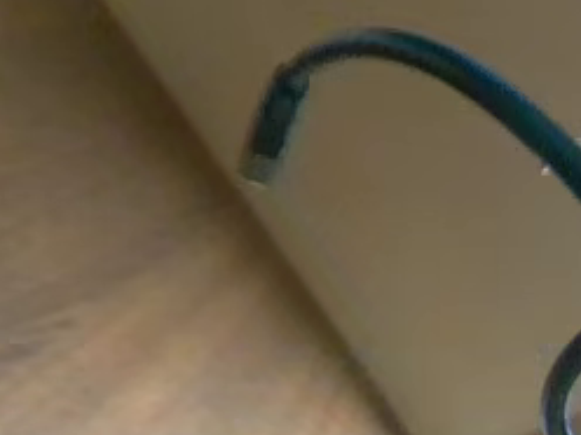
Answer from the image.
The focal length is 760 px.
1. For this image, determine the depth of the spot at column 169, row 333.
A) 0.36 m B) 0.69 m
B
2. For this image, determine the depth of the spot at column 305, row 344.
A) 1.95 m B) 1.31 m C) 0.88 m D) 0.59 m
C
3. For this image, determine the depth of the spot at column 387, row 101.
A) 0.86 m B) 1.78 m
A
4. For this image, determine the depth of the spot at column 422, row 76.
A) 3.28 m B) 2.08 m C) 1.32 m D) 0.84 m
D
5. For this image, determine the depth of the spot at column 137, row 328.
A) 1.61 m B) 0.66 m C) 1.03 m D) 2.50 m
B
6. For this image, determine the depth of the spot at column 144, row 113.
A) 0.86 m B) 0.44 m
A
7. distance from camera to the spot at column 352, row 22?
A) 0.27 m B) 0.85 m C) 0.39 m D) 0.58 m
B
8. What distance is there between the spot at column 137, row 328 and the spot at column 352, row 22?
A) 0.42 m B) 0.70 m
A
